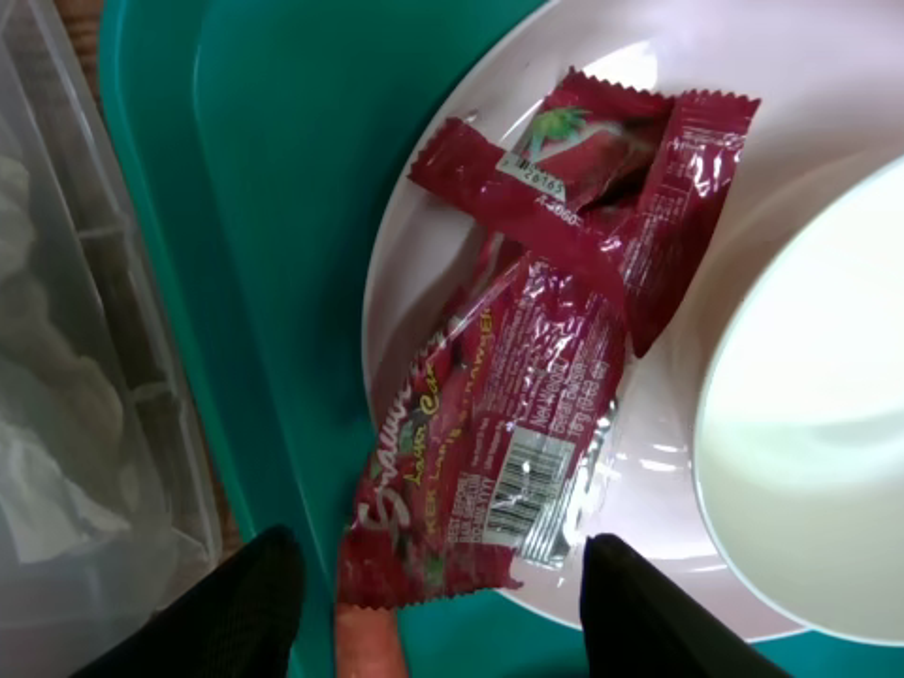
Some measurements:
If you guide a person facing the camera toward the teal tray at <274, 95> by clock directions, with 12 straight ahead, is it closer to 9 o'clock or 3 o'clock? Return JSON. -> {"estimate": "3 o'clock"}
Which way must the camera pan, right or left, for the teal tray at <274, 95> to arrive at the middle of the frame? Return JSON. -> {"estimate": "left"}
